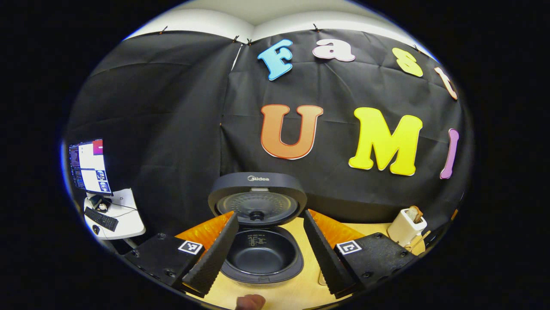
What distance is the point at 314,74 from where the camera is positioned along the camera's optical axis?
540mm

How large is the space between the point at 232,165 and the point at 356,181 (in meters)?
0.69

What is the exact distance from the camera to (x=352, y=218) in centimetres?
53.2

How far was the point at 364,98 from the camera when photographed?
16.82 inches

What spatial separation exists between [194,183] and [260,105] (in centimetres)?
66.2

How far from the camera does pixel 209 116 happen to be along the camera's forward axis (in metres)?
0.76

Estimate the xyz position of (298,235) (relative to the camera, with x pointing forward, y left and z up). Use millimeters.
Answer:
(492, -114, -383)

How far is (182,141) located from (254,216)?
0.66 meters

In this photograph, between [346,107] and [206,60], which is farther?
[206,60]

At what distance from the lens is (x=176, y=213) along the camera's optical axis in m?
0.67

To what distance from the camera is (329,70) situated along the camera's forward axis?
491mm

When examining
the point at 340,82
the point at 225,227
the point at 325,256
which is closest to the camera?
the point at 325,256

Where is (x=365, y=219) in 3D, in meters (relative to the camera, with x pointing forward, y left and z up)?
(0.501, -0.468, -0.354)

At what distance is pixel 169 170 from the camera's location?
2.104 ft

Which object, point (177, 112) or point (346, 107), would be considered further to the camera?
point (177, 112)

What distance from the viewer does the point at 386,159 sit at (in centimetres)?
40.9

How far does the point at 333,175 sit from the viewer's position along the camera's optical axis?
1.771 ft

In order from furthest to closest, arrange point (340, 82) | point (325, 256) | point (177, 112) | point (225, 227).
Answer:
point (177, 112)
point (340, 82)
point (225, 227)
point (325, 256)

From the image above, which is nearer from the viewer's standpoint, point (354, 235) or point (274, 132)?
point (354, 235)

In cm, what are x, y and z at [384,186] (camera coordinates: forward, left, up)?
(42.8, -48.1, -14.2)

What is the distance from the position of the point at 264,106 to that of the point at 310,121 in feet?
0.89

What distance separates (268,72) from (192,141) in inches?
25.48

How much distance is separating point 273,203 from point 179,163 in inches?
26.19
